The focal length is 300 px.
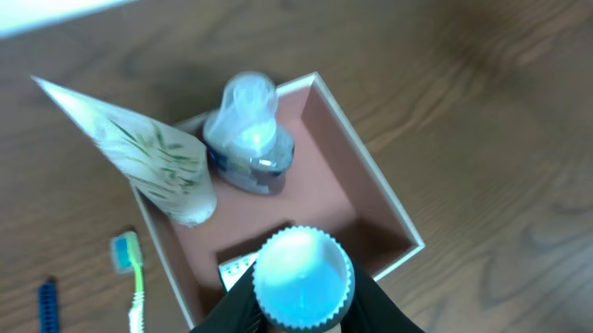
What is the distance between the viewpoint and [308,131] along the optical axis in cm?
37.1

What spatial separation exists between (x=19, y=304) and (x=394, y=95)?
0.470m

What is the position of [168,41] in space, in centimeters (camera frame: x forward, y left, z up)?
(38.8, 17.0, 16.4)

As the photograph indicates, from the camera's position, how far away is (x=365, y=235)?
0.341 metres

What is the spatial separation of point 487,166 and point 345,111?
208 mm

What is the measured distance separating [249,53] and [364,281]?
38.4 centimetres

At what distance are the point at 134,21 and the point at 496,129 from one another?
516 millimetres

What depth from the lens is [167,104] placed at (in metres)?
0.358

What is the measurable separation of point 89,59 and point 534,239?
0.597 meters

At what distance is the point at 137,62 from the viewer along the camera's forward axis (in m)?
0.370

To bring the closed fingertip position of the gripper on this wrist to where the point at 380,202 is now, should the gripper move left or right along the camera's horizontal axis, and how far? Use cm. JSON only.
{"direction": "right", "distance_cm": 7.8}

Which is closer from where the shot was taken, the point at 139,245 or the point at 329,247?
the point at 329,247

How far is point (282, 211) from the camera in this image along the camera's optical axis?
1.105 ft

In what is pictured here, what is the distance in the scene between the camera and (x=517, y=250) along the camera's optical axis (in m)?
0.369

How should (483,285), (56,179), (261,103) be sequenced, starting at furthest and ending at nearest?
(483,285)
(56,179)
(261,103)

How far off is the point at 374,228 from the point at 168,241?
204 mm

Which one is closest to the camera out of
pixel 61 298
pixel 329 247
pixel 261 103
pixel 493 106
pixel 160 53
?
pixel 329 247

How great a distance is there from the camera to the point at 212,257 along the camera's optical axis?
0.310m

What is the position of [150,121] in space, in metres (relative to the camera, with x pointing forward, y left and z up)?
(0.131, 0.065, 0.020)

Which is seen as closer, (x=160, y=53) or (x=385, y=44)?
(x=160, y=53)

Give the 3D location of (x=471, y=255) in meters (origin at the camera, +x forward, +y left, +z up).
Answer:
(0.357, -0.206, -0.106)

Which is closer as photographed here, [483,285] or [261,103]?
[261,103]

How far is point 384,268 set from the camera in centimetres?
25.3

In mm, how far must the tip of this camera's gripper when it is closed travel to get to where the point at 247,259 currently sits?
204

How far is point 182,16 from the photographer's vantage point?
1.325 feet

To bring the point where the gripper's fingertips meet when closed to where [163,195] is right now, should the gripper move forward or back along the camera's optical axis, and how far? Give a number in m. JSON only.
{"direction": "forward", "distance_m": 0.102}

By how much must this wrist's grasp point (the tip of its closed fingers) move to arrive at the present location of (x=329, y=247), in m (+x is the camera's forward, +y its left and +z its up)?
(-0.019, -0.009, 0.013)
